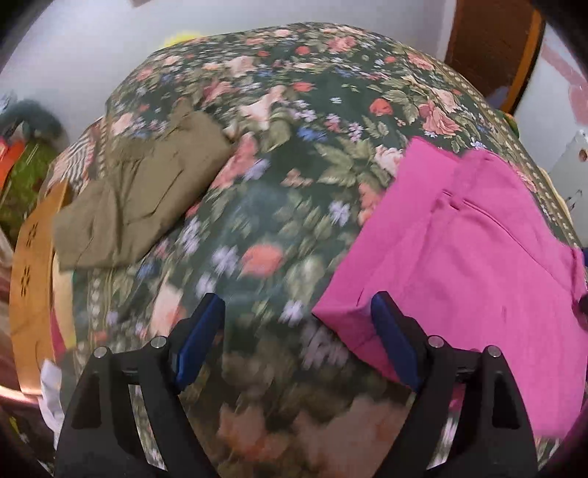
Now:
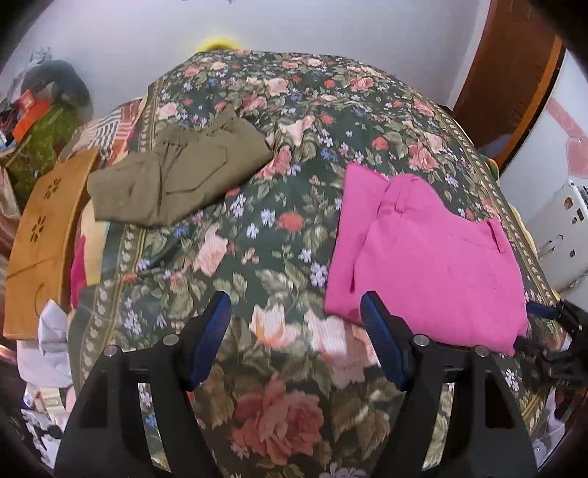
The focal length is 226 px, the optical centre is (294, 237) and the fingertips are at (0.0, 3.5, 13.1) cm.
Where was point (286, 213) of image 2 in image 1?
[253, 246]
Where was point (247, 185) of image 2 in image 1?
[202, 202]
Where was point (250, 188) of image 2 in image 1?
[205, 206]
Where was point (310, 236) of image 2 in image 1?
[296, 277]
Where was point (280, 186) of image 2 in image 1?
[241, 199]
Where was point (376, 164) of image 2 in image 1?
[381, 136]
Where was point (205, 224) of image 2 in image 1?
[168, 258]
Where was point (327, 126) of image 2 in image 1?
[304, 95]
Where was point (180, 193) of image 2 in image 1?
[139, 221]
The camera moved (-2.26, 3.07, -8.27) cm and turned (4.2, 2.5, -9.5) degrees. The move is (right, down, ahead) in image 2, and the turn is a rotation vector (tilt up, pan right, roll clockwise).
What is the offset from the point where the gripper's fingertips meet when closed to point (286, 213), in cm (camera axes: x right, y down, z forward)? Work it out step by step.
In image 1: (253, 246)
Lens distortion: small
With the camera's turn undone = (253, 246) rotated by (-4.2, -2.5, 9.5) degrees = (240, 255)
Parallax in x = 240 - 286 = -46 px
Pixels from centre = 240 - 294 = -54 px
Depth = (focal length * move right - pixels from centre * move ahead) / parallax = (226 * (-2.26) - (-54) * (-8.27)) / (-46) = (-510.76 - 446.58) / (-46) = -957.34 / (-46) = 20.8 cm
Right of the camera = (x - centre x) * depth / focal length = (286 - 294) * 20.8 / 226 = -0.7 cm
Down from the camera = (y - centre y) * depth / focal length = (213 - 237) * 20.8 / 226 = -2.2 cm
From the fingertips = (right, down, depth) - fingertips = (-0.7, -2.2, 20.8) - (0.0, 3.5, 13.1) = (-0.7, -5.7, 7.7) cm
If I closed now, would that point be between the fingertips? no
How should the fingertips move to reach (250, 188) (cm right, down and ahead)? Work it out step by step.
In image 1: (205, 206)
Lens distortion: small
With the camera's turn undone = (205, 206) rotated by (-4.2, -2.5, 9.5) degrees = (199, 207)
Parallax in x = 199 - 250 = -51 px
Pixels from centre = 199 - 294 = -95 px
Depth = (focal length * move right - pixels from centre * move ahead) / parallax = (226 * (-2.26) - (-95) * (-8.27)) / (-51) = (-510.76 - 785.65) / (-51) = -1296.41 / (-51) = 25.4 cm
Right of the camera: about -5.2 cm
Down from the camera: about -5.7 cm
From the fingertips = (right, down, depth) - fingertips = (-5.2, -5.7, 25.4) - (0.0, 3.5, 13.1) = (-5.2, -9.2, 12.3) cm
If I closed now, would that point be between the fingertips? no
